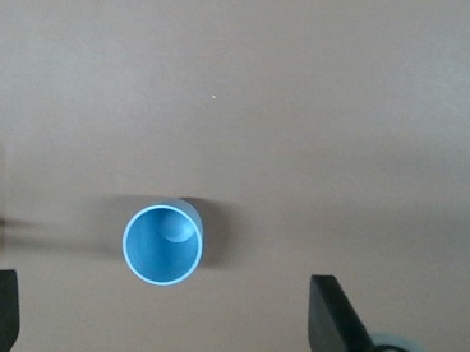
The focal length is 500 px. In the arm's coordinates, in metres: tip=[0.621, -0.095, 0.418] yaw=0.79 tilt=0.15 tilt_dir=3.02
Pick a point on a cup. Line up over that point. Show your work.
Cup: pixel (164, 234)
Spot straight below the gripper: (221, 178)
Error right in the picture ≈ -0.067 m
Error up in the picture ≈ -0.063 m
Picture right, in the arm's axes = (cos(yaw), sin(yaw)) = (cos(0.79), sin(0.79)) = (0.704, 0.710)
Picture up, in the arm's axes = (-sin(yaw), cos(yaw)) = (-0.710, 0.704)
Move = error right * picture right + error up * picture up = -0.067 * (0.704, 0.710) + (-0.063) * (-0.710, 0.704) = (-0.002, -0.092) m
New position = tip + move = (0.621, -0.095) + (-0.002, -0.092) = (0.619, -0.187) m
Length of the move = sqrt((-0.002)^2 + (-0.092)^2) = 0.092 m
Already lined up (within 0.02 m)? 0.092 >= 0.02, so no
